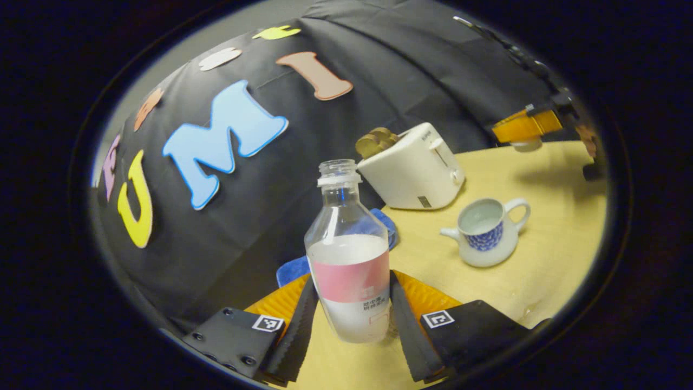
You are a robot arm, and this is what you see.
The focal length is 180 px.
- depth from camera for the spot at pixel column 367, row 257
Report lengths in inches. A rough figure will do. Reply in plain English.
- The estimated depth of the spot at pixel column 367, row 257 from the camera is 4 inches.
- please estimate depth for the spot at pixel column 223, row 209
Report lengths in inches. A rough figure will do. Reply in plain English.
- The range from the camera to the spot at pixel column 223, row 209 is 14 inches.
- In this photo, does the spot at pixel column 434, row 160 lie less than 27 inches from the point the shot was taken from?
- Yes
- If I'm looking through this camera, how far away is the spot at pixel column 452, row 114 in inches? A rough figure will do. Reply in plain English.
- The camera sees the spot at pixel column 452, row 114 at a depth of 20 inches.
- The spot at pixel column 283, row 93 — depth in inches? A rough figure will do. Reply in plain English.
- The spot at pixel column 283, row 93 has a depth from the camera of 15 inches.
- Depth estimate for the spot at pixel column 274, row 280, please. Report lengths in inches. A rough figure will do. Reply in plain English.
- The spot at pixel column 274, row 280 is at a depth of 17 inches.
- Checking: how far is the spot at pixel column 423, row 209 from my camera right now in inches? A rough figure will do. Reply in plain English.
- In camera coordinates, the spot at pixel column 423, row 209 has a depth of 16 inches.
